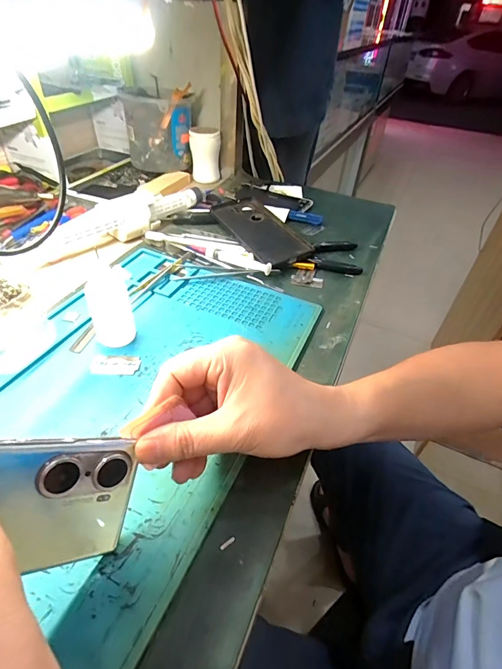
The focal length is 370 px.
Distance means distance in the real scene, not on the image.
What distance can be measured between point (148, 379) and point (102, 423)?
0.054 m

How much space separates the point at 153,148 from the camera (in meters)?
0.624

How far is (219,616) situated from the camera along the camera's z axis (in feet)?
0.664

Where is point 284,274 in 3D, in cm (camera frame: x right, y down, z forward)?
(4.2, -7.4, 45.7)

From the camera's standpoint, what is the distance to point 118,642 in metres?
0.192

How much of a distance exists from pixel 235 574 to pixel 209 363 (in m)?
0.125

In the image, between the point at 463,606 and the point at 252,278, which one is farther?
the point at 252,278

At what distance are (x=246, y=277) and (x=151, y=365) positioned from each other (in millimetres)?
169

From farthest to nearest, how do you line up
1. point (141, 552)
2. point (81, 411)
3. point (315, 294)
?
point (315, 294) → point (81, 411) → point (141, 552)

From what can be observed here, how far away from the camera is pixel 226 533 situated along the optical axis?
0.777 feet

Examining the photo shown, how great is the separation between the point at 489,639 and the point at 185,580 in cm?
24.7

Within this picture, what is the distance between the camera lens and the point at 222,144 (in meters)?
0.651

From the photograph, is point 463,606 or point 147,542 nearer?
point 147,542

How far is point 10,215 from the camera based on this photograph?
50.1 cm

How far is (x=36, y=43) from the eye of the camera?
0.494 m

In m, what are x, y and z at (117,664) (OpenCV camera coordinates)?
(-0.067, 0.167, 0.186)

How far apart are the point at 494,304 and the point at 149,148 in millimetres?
829

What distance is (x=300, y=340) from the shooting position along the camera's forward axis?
0.369m

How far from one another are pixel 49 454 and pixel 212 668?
137mm

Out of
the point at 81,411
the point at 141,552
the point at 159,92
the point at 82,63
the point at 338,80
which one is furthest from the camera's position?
the point at 338,80

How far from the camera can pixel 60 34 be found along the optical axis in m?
0.487

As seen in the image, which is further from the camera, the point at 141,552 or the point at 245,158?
the point at 245,158

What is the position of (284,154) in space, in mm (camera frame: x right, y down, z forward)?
(64, -348, 714)
